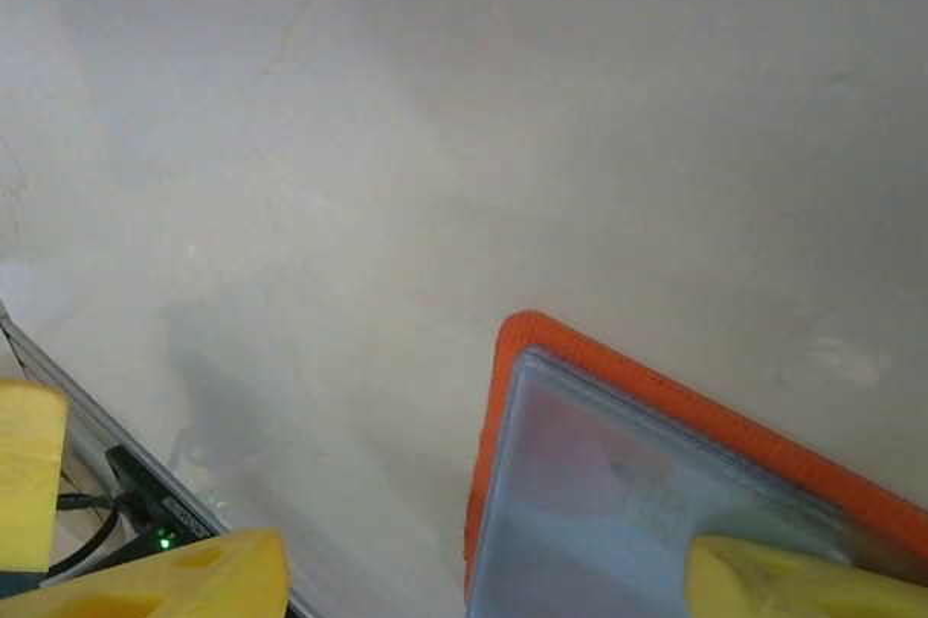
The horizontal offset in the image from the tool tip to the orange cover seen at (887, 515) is 0.05 metres to the right.
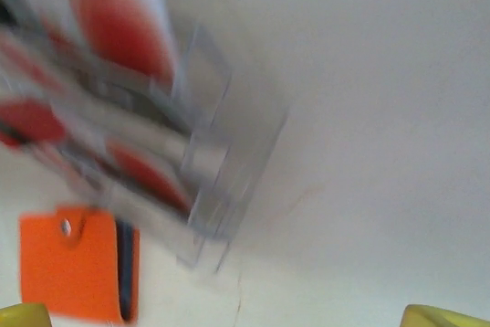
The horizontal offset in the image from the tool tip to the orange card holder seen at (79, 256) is 0.10 metres to the left.
